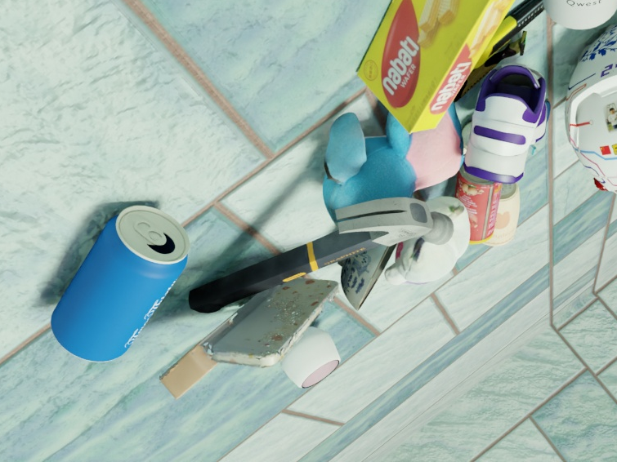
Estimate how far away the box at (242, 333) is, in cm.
88.1
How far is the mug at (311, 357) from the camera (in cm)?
120.4
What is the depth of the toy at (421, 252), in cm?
106.6
